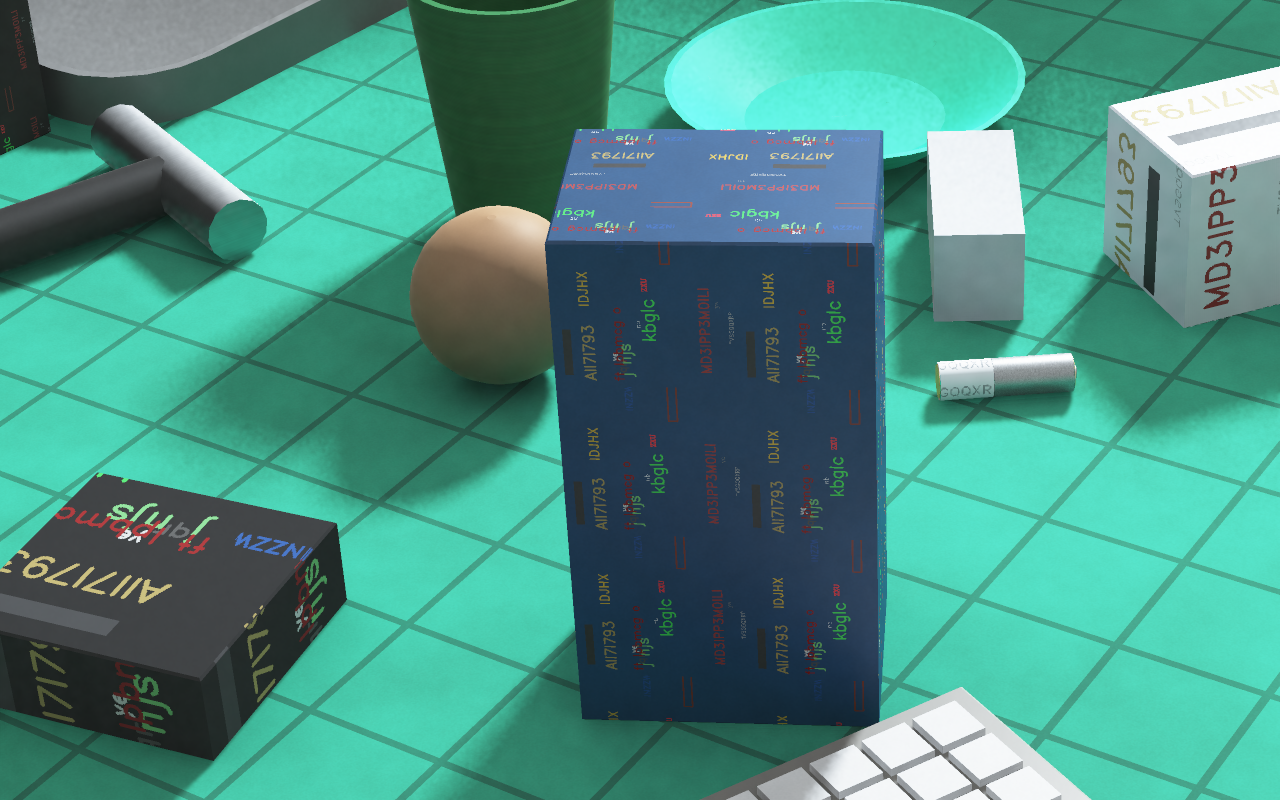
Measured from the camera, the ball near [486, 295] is 42.5 inches away.
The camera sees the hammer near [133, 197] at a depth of 48.2 inches.
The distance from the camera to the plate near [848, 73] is 51.9 inches.
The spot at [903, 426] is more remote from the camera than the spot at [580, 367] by 8.2 inches.
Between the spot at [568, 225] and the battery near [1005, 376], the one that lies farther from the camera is the battery near [1005, 376].
